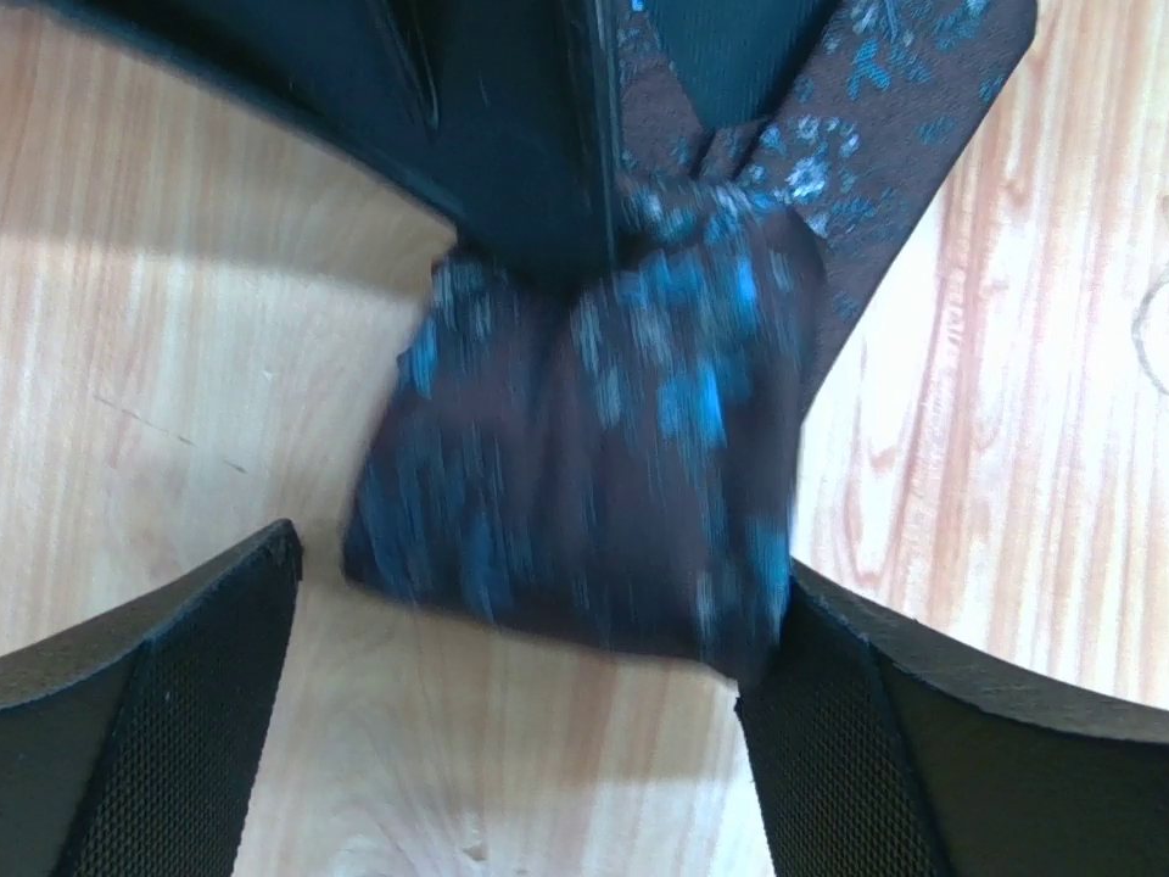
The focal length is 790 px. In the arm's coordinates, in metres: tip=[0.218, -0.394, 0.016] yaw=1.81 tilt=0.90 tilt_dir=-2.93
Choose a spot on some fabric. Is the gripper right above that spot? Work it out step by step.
Fabric: at (575, 509)
Where the gripper would land: (508, 546)
Error right in the image: about 0.007 m
Error up in the image: about 0.010 m
Image right, in the arm's axes = (cos(yaw), sin(yaw)) = (cos(1.81), sin(1.81)) = (-0.237, 0.972)
Image up, in the arm's axes = (-sin(yaw), cos(yaw)) = (-0.972, -0.237)
Move = error right * image right + error up * image up = 0.007 * (-0.237, 0.972) + 0.010 * (-0.972, -0.237) = (-0.011, 0.004) m
Target = tip + move = (0.218, -0.394) + (-0.011, 0.004) = (0.207, -0.390) m
Length of the move = sqrt((-0.011)^2 + 0.004^2) = 0.012 m
Lined up (within 0.02 m)? 0.012 < 0.02, so yes
